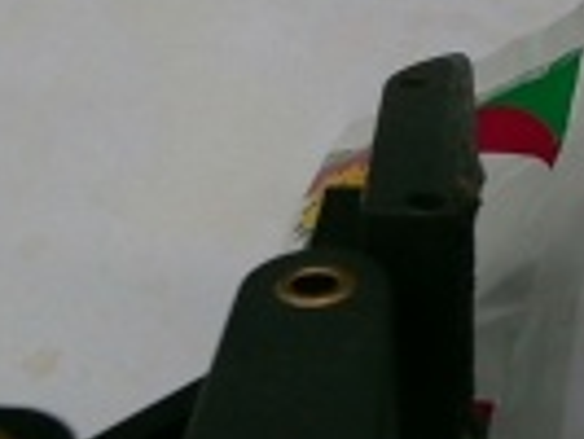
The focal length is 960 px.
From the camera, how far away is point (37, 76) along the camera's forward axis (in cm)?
20.4

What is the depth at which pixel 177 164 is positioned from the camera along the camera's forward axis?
0.605 feet

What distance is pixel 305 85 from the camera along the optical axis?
0.192m

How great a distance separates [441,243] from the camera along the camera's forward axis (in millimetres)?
75

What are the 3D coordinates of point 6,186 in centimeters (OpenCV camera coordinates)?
(-5.1, -0.7, 18.7)

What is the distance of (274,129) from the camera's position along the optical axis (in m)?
0.186

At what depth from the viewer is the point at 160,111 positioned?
0.193 meters

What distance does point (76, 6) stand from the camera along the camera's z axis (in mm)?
216

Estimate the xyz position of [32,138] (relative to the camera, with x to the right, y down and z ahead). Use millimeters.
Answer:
(-49, -16, 194)

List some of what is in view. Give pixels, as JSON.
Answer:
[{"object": "snack packet", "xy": [529, 243]}]

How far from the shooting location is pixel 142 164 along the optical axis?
0.186 metres
